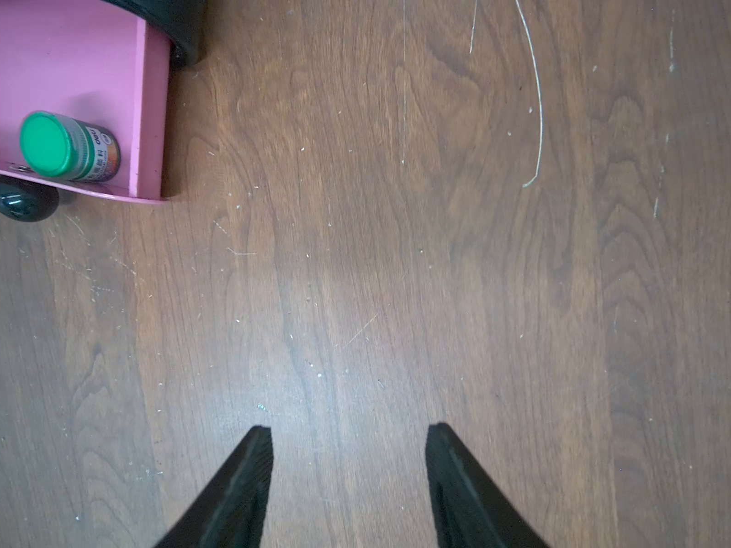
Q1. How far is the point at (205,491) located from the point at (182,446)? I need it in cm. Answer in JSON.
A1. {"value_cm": 19.1}

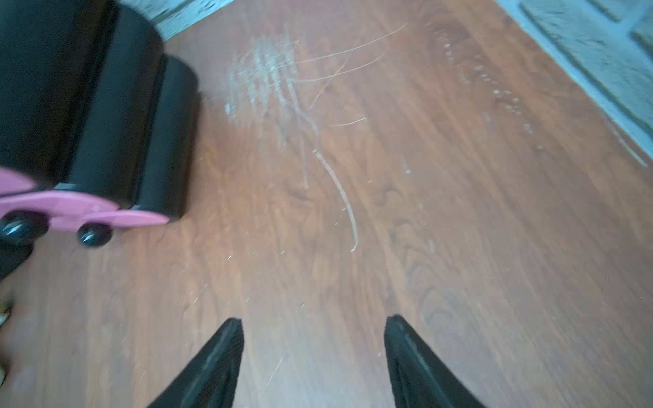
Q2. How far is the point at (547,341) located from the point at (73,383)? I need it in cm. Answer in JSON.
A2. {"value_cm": 46.1}

